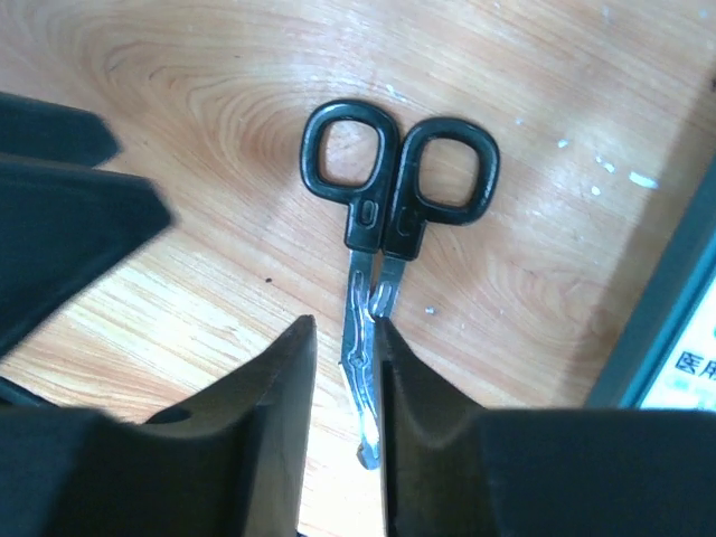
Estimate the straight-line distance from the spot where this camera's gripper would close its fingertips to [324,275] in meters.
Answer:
0.031

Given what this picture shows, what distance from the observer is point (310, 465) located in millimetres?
213

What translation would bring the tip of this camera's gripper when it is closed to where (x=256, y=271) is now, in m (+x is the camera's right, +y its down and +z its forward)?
(-0.033, -0.018, 0.031)

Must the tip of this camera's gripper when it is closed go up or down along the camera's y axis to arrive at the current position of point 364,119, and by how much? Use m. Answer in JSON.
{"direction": "up", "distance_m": 0.065}

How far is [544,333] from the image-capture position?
0.168 meters

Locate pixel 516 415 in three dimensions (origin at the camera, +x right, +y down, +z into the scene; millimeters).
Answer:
(11, 10, 34)

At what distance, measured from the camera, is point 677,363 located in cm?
15.2

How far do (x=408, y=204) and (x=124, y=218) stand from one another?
0.085 metres

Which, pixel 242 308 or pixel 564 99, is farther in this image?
pixel 242 308

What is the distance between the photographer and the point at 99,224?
0.326 ft

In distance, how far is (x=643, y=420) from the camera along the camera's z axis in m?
0.033

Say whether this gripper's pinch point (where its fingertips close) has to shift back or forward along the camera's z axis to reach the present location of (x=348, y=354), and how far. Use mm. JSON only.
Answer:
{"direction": "forward", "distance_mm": 35}

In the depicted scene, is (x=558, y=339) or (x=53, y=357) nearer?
(x=558, y=339)

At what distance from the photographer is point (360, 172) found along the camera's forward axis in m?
0.158

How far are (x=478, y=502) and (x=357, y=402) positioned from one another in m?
0.163

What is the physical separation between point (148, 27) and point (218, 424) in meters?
0.138

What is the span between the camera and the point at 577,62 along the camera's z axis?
0.439 feet

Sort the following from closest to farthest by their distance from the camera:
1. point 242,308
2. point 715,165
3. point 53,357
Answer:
1. point 715,165
2. point 242,308
3. point 53,357

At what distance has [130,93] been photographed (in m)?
0.162

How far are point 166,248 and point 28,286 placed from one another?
0.090 m

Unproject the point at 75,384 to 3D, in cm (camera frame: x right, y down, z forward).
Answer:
(-13.0, 5.3, 22.1)

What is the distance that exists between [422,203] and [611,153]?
0.058 m

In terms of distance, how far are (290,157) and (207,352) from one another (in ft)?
0.299

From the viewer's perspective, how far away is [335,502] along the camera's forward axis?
21.9cm

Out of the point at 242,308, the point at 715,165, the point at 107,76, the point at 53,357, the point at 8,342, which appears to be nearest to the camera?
the point at 8,342

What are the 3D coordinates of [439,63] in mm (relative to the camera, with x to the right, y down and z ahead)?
(24, -60, 141)
